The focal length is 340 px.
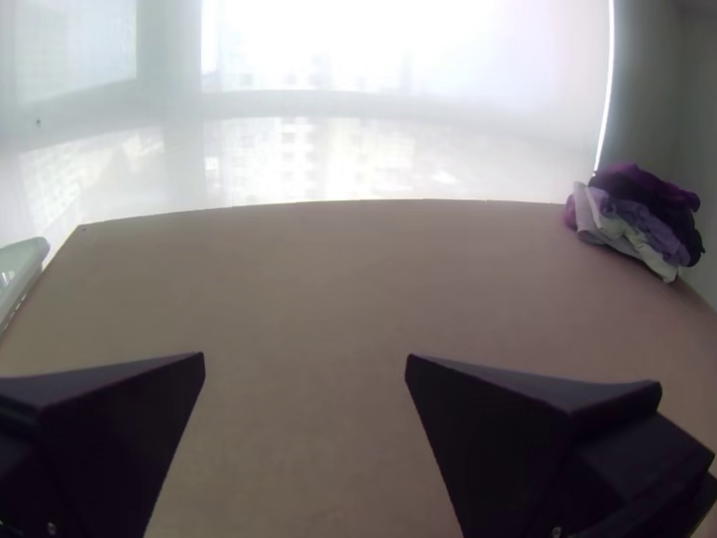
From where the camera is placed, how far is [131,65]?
45.3 centimetres

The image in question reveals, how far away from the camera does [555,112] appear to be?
84.5cm

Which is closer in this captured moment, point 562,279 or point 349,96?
point 562,279

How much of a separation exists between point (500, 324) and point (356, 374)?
0.569 ft

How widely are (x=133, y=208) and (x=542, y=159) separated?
1.092 metres

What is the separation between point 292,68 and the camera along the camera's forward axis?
1.884 ft

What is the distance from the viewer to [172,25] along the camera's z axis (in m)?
0.447

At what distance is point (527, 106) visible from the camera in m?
0.801

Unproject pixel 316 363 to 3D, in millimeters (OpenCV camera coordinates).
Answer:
(-33, 77, 271)

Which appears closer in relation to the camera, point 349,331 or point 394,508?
point 394,508

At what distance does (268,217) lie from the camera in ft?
1.682

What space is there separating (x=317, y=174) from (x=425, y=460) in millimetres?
606

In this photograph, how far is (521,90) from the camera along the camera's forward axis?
2.534ft

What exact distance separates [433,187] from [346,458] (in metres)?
0.720

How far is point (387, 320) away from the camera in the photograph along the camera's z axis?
1.081 ft

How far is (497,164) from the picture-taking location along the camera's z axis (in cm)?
85.2

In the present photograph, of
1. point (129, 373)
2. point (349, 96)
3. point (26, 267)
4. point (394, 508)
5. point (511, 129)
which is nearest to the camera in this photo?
point (129, 373)

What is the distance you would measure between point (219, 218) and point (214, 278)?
174 millimetres

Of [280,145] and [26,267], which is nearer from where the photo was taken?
[26,267]

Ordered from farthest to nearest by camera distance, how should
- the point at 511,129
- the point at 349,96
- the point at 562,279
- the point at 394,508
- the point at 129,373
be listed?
1. the point at 511,129
2. the point at 349,96
3. the point at 562,279
4. the point at 394,508
5. the point at 129,373

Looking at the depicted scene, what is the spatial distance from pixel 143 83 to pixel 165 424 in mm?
663

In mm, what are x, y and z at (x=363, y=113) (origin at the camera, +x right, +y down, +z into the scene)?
(20, -325, 668)

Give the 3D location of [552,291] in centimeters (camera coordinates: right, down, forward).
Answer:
(26.5, 2.8, 41.3)
